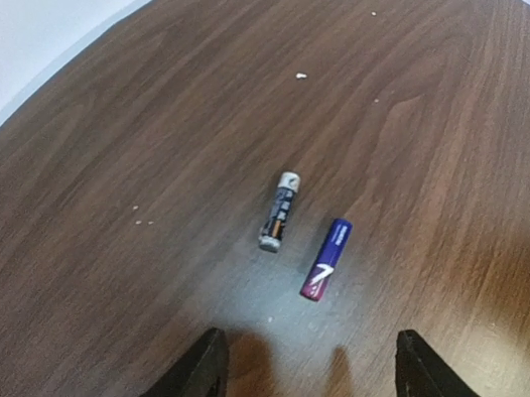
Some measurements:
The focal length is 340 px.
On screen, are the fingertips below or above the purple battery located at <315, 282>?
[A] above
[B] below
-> B
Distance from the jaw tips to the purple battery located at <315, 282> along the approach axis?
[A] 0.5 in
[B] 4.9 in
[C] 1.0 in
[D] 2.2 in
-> D
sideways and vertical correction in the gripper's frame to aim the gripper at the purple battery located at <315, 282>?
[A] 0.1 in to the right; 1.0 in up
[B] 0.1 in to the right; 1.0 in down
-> B
